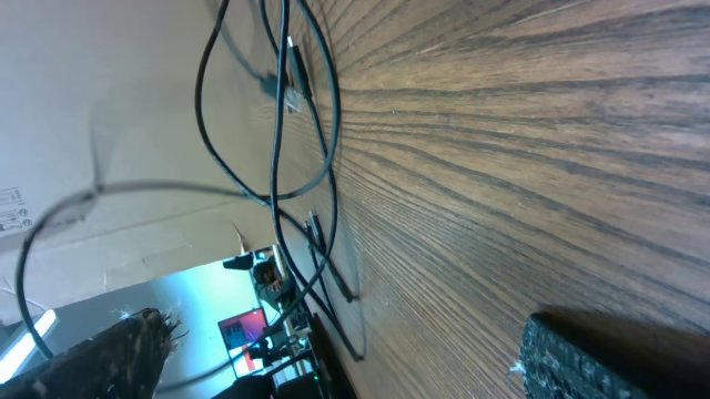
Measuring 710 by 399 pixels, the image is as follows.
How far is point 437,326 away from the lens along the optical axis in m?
0.156

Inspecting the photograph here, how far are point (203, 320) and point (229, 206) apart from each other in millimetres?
3382

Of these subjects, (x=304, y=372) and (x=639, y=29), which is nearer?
(x=639, y=29)

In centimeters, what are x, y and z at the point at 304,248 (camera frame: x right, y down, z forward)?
(-6.7, 7.2, 50.8)

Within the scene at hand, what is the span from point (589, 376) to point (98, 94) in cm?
107.0

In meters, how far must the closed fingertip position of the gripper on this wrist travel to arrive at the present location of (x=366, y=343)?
0.217

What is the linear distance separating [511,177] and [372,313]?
0.187 m

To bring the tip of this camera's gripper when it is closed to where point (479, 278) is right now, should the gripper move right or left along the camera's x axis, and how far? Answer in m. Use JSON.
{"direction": "right", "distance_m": 0.041}

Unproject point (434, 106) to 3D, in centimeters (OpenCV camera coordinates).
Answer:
(2.6, -2.9, 11.5)

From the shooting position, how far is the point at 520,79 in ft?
0.262

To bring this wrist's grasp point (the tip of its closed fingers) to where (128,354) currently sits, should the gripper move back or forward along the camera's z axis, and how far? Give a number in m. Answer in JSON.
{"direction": "back", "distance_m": 0.018}

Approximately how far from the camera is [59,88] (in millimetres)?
831

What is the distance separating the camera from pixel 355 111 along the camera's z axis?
0.183 m

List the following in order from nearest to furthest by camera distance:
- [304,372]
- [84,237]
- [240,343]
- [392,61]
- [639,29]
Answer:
1. [639,29]
2. [392,61]
3. [304,372]
4. [84,237]
5. [240,343]

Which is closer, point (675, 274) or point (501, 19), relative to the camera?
point (675, 274)

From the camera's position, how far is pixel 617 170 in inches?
2.54

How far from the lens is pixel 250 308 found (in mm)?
3880

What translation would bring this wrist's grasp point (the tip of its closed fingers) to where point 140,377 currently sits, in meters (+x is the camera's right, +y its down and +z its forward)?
(-0.048, 0.006, -0.013)

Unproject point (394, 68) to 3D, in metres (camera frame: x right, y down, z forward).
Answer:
(0.016, -0.048, 0.133)

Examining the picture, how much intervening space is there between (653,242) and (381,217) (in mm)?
131

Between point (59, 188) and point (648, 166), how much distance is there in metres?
1.134

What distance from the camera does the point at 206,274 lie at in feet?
12.985

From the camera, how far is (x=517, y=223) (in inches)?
3.66

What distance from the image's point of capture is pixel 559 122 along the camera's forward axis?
0.241 feet

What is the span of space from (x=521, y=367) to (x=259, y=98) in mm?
576

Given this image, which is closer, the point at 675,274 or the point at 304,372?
the point at 675,274

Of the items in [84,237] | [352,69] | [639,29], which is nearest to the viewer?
[639,29]
